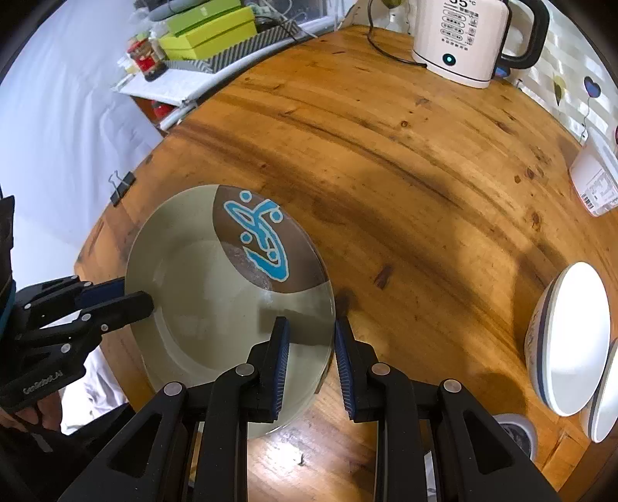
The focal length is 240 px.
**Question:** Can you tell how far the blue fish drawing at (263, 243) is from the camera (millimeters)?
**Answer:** About 127 millimeters.

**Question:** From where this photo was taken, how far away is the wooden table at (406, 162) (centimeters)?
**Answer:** About 19.1 centimeters.

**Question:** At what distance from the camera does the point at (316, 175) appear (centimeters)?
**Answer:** About 19.9 centimeters.

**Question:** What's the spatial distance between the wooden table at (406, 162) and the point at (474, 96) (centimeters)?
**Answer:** About 21.4 centimeters.

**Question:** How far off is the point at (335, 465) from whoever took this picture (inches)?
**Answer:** About 5.0 inches.

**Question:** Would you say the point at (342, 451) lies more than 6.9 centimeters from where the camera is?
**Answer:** Yes.

